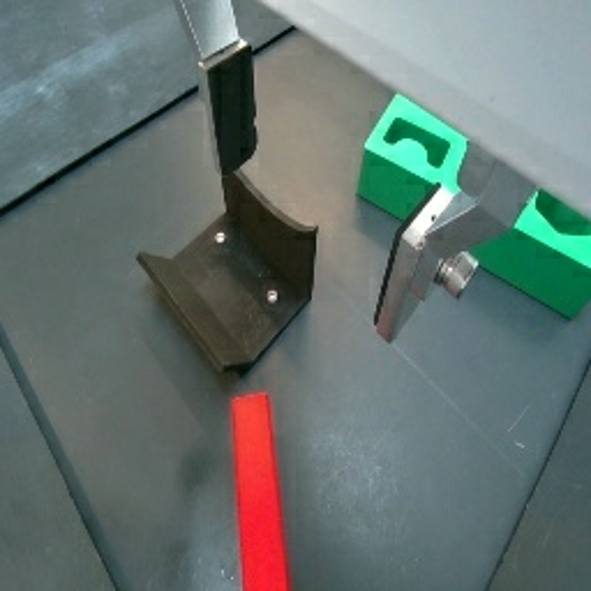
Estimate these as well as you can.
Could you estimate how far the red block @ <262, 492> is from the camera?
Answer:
It's 209 mm away.
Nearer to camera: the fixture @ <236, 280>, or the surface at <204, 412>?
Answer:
The surface at <204, 412> is nearer the lens.
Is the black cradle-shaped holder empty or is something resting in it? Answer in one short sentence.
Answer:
The black holder is empty apart from the two screws in its base.
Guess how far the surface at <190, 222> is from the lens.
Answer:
Close to 386 mm.
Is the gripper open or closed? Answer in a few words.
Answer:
It is open.
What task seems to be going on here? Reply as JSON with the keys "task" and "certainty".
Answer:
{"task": "possibly picking up or placing a part on a work surface, though nothing is held between the fingers yet", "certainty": "low"}
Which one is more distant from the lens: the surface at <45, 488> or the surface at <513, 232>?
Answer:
I'd go with the surface at <513, 232>.
